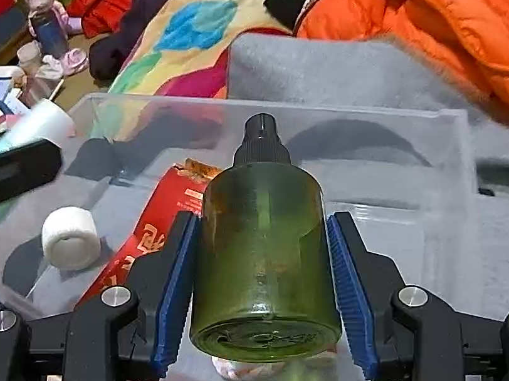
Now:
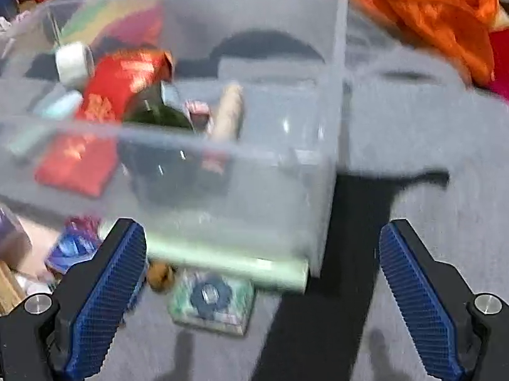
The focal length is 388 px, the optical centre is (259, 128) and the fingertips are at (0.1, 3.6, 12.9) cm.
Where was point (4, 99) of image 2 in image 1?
[47, 208]
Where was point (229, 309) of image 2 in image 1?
out of view
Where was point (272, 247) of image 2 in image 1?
out of view
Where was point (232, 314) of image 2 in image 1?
out of view
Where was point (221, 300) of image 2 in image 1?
out of view
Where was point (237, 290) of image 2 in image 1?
out of view
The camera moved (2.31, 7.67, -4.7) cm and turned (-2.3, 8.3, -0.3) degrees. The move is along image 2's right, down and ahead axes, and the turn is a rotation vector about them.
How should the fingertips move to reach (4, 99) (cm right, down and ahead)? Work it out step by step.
Match in image 1: (47, 208)
Lens distortion: too large to triangulate
Depth ≈ 26.3 cm
Right of the camera ≈ -20.5 cm
Down from the camera ≈ -2.3 cm
From the fingertips = (right, down, depth) - fingertips = (-20.5, -2.3, 26.3) - (0.1, 3.6, 12.9) = (-20.6, -5.9, 13.4) cm
Would the fingertips close on that exact spot? no
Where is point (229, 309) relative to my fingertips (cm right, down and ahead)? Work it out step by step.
Match in image 1: out of view, so can't triangulate
Depth ≈ 15.6 cm
Right of the camera ≈ -1.3 cm
Down from the camera ≈ 8.0 cm
From the fingertips = (right, down, depth) - fingertips = (-1.3, 8.0, 15.6) - (0.1, 3.6, 12.9) = (-1.4, 4.4, 2.7) cm
Would the fingertips close on that exact spot? no
